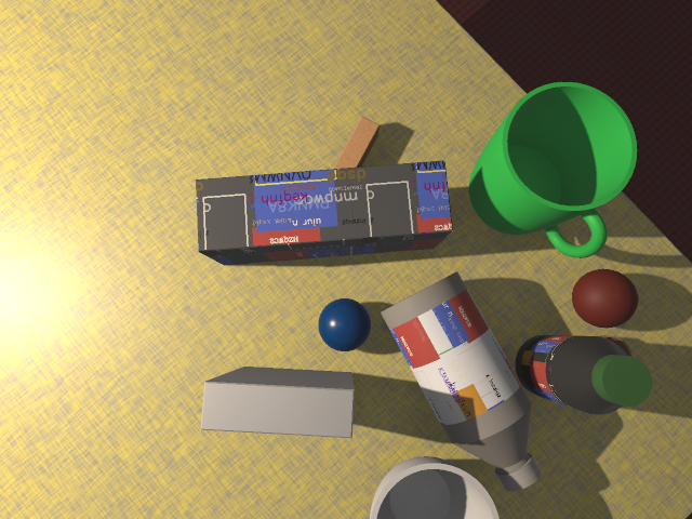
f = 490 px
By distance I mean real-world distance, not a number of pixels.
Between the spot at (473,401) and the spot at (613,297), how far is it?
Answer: 0.139m
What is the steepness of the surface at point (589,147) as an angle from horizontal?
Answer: 89 deg
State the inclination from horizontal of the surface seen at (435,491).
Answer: 0 deg
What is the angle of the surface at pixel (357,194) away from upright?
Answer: 90 deg
